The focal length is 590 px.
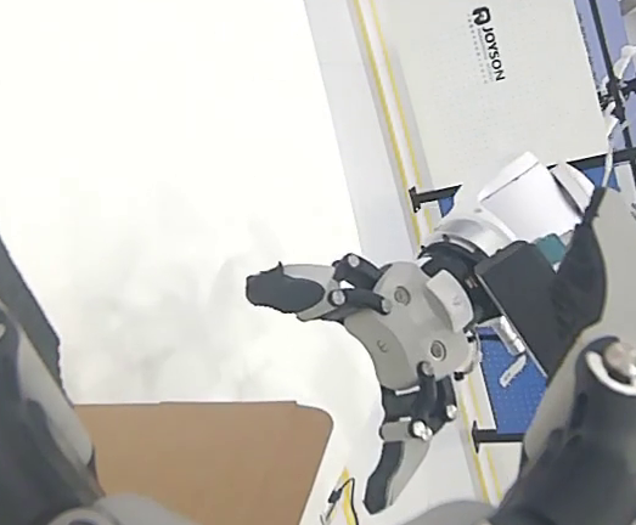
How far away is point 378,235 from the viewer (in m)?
2.770

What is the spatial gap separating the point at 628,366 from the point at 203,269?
0.435 metres

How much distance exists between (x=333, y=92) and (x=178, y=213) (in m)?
2.195

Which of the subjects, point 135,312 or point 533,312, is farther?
point 135,312

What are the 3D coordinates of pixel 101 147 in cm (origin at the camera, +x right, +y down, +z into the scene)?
(-15.2, -8.0, 39.7)

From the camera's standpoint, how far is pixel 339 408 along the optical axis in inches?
28.30

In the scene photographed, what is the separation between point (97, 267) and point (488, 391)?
3437 mm

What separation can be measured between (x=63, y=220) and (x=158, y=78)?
167 mm

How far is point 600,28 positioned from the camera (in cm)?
275.0

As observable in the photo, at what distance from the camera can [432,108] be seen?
3.112m

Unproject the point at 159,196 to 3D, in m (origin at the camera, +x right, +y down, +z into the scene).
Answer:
(-0.124, -0.051, 0.452)

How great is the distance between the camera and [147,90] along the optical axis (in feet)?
1.477

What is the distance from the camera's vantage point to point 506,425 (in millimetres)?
3557

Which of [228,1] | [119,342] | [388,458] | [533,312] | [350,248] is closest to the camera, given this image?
[533,312]

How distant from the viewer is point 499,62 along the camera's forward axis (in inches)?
114.02

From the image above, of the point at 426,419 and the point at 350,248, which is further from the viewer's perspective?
the point at 350,248

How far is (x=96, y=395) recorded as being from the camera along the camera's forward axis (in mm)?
375

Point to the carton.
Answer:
(200, 474)
